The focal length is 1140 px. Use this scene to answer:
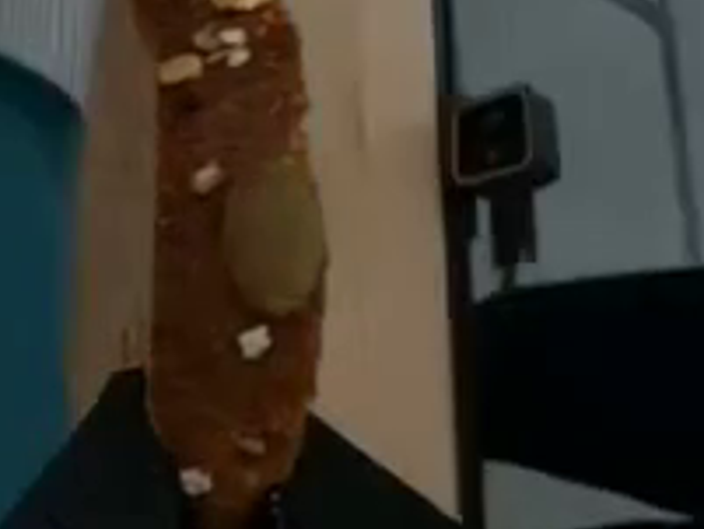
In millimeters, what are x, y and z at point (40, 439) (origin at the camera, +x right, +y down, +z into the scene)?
(-110, 62, 389)

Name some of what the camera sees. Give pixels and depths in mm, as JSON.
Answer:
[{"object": "toast slice", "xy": [218, 275], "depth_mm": 90}]

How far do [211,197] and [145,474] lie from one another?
2.3cm

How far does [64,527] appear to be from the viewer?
0.070 metres

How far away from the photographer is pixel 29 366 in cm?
39.3

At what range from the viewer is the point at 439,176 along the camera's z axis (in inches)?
24.05

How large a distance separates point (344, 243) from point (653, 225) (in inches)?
80.98

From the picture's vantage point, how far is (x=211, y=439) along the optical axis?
3.48 inches

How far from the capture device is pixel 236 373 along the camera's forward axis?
9.0 centimetres

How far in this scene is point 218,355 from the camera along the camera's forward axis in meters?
0.090

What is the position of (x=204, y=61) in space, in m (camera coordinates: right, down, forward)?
(-0.012, -0.017, 0.093)

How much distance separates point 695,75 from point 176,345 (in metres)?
2.851

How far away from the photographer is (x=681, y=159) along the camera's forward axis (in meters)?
2.668

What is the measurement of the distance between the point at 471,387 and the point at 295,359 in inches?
19.81

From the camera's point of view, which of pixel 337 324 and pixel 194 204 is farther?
pixel 337 324

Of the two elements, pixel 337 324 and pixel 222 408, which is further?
pixel 337 324

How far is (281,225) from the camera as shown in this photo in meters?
0.092
